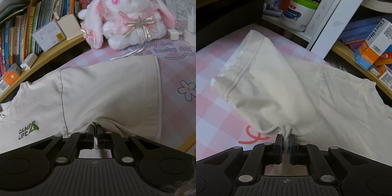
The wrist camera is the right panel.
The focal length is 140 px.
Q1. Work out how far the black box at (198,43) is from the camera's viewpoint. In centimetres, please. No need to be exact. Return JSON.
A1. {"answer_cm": 18}

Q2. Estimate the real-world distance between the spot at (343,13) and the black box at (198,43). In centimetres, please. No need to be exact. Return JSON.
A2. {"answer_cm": 29}

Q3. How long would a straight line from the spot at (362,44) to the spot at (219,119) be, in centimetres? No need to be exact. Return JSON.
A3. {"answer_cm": 37}

